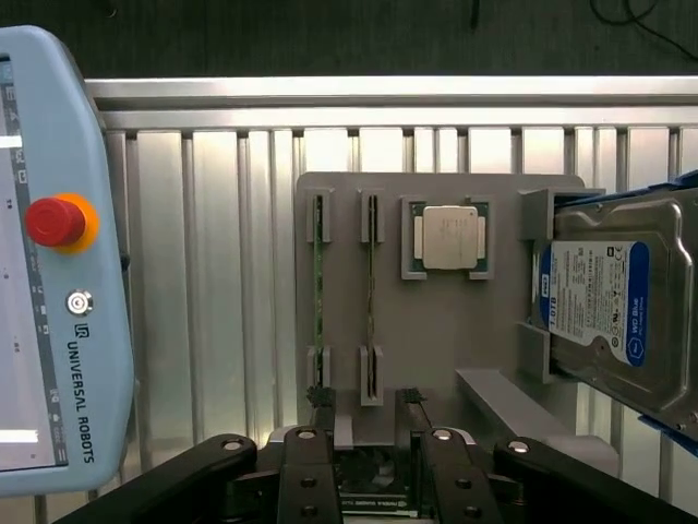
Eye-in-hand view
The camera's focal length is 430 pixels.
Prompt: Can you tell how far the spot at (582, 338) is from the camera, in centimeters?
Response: 24.3 cm

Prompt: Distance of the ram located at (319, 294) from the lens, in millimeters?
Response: 294 mm

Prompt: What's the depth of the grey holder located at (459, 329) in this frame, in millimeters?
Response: 312 mm

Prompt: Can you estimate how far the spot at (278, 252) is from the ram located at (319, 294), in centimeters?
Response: 4.5 cm

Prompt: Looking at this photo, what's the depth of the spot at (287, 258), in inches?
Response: 12.2 in

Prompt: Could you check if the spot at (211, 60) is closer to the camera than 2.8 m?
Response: Yes

